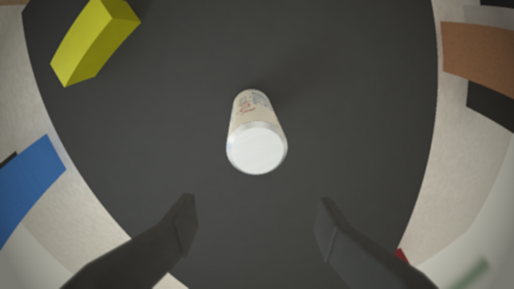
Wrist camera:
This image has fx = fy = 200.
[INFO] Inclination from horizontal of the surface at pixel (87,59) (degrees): 89
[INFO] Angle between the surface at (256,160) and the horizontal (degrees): 0
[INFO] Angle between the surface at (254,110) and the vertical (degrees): 0
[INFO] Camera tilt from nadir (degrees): 28
